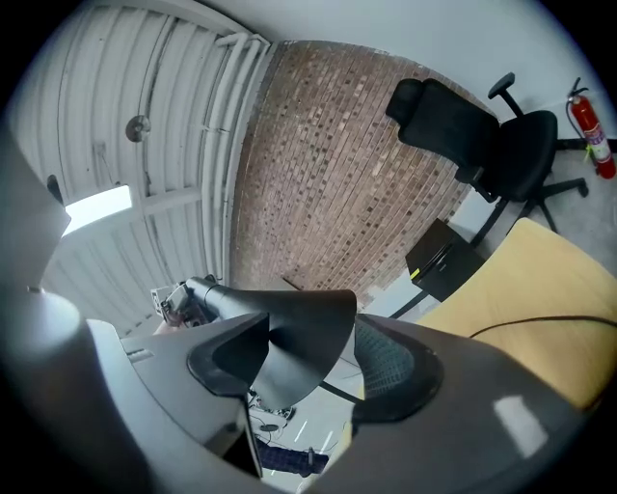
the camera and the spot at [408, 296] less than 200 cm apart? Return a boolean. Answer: true
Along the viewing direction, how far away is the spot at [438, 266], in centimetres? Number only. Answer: 74.0
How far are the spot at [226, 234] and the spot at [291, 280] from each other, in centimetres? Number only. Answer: 115.7
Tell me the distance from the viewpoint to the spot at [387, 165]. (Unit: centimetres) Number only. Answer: 97.2
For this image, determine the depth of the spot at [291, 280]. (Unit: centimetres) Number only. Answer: 207.2
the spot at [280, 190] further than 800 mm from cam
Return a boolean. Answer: true
